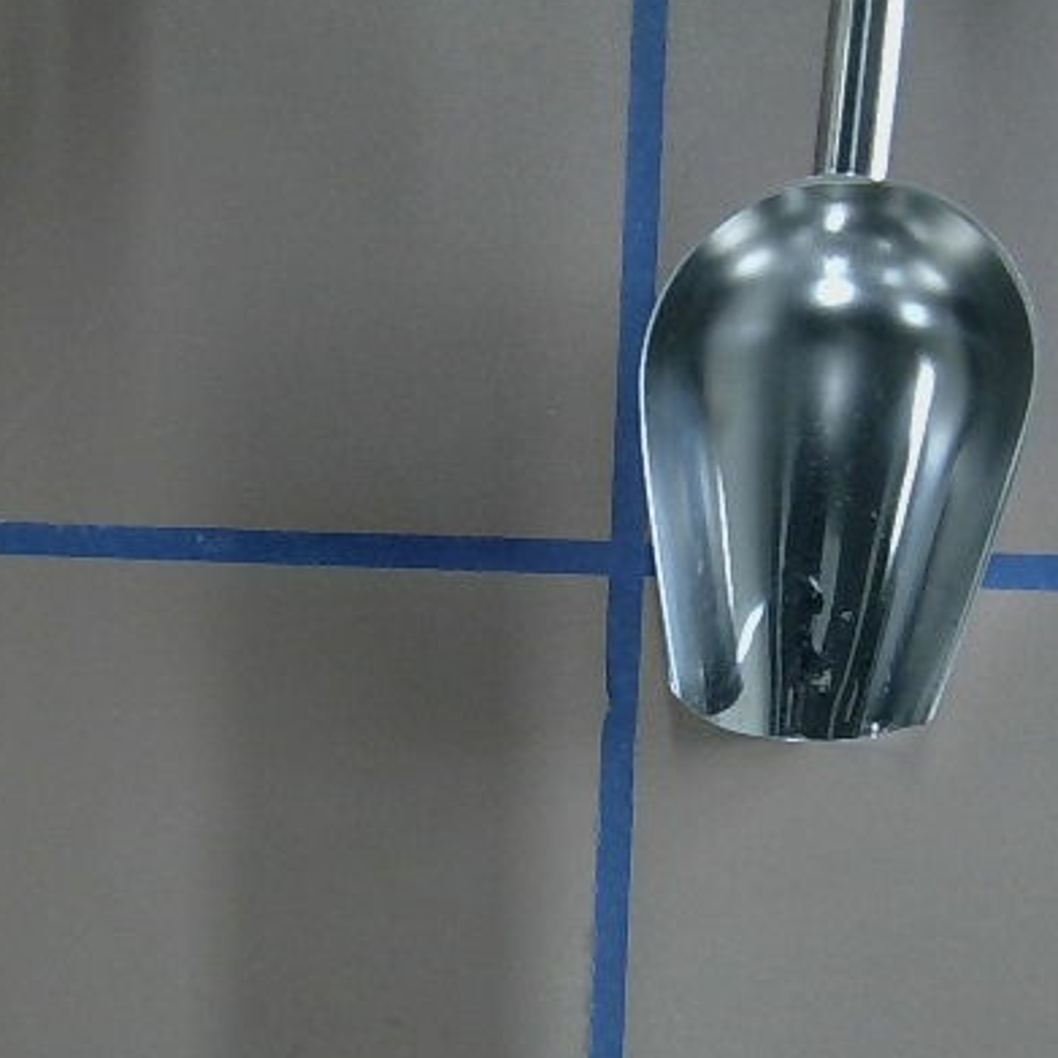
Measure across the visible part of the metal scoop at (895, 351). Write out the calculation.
Physical size ≈ 9.5 cm
Endpoints: (645, 351), (1035, 351)
Apparent size = 1035 − 645 = 390 px
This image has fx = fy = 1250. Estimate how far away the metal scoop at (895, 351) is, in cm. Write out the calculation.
Depth = focal length × physical size ÷ apparent size = 1250 × 9.5 ÷ 390 = 30.4 cm
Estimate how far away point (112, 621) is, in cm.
37.4
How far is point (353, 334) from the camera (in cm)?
36.5
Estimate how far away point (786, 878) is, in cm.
35.5
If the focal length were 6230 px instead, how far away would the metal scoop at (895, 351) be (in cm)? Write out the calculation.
Depth = focal length × physical size ÷ apparent size = 6230 × 9.5 ÷ 390 = 151.8 cm
